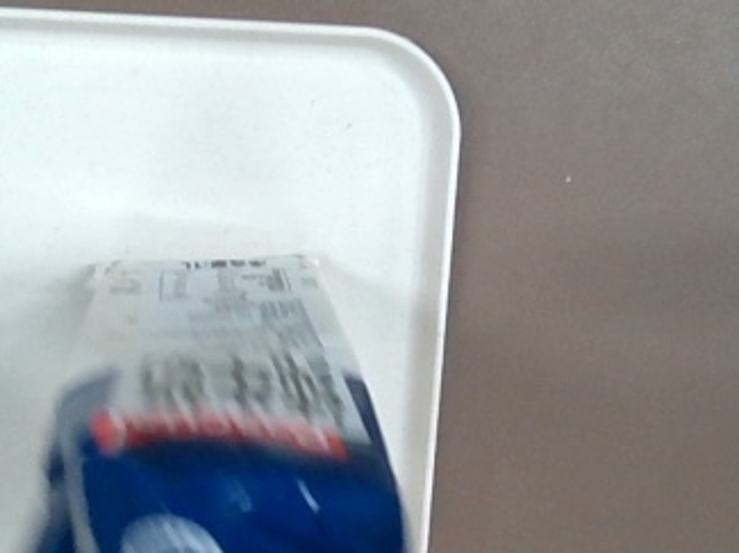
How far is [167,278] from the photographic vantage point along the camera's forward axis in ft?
0.870

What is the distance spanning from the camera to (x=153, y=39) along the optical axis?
0.292 meters

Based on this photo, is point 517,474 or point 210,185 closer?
point 210,185

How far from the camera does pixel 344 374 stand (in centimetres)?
17.1

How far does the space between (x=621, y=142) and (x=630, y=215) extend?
26 millimetres

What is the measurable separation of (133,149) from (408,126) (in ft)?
0.305

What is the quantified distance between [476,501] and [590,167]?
131 millimetres

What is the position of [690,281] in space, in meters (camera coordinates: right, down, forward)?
(0.118, 0.002, 0.333)

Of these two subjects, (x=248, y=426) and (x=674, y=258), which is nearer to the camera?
(x=248, y=426)

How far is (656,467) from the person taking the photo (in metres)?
0.343

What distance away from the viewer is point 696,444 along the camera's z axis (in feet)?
1.128

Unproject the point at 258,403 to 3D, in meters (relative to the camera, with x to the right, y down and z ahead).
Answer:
(-0.019, 0.022, 0.147)

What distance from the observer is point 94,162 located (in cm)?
29.5

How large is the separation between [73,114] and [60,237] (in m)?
0.041

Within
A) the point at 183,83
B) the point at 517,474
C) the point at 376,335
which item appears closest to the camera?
the point at 183,83

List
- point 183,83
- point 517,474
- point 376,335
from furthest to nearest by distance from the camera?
point 517,474, point 376,335, point 183,83

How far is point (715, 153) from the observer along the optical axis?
1.074 feet

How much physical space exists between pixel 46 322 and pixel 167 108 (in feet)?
0.278

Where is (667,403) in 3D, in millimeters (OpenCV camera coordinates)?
(114, 49, 340)

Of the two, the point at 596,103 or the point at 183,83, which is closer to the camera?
the point at 183,83

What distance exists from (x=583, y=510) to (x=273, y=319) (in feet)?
0.633

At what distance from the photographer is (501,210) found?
320mm

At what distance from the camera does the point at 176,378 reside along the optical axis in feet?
0.511
